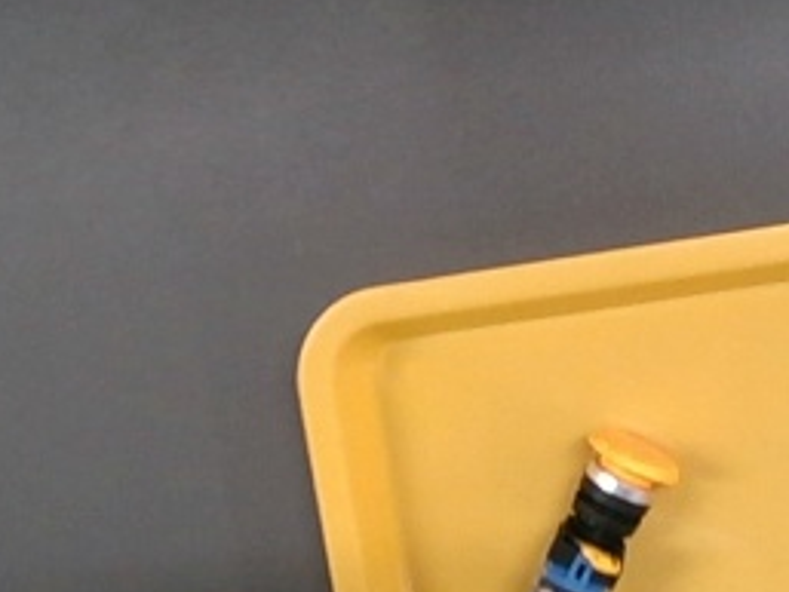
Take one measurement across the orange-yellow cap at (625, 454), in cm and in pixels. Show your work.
Physical size ≈ 3.8 cm
Opposite edges: (590, 437), (676, 479)
Size in the image = √((676 − 590)² + (479 − 437)²) = 96 px
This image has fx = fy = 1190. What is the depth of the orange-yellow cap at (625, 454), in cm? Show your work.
Depth = focal length × physical size ÷ size in the image = 1190 × 3.8 ÷ 96 = 47.1 cm
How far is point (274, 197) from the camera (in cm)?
50.8
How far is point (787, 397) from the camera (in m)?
0.485
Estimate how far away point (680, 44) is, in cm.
48.0
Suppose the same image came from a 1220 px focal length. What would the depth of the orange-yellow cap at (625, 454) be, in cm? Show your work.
Depth = focal length × physical size ÷ size in the image = 1220 × 3.8 ÷ 96 = 48.3 cm
